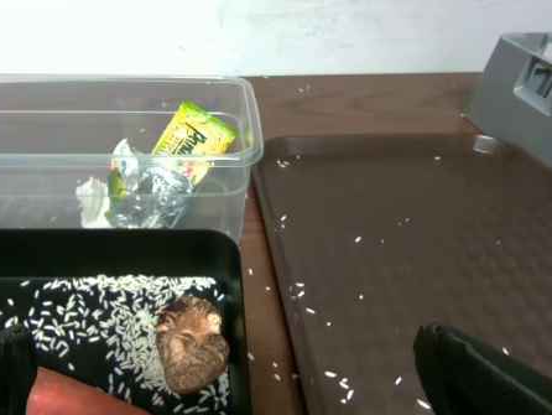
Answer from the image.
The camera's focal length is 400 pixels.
the carrot depth along approach from the jaw tips: 6.6 cm
Up/down to aim the gripper at the carrot (camera frame): Down
the carrot sideways correction: 8.1 cm to the left
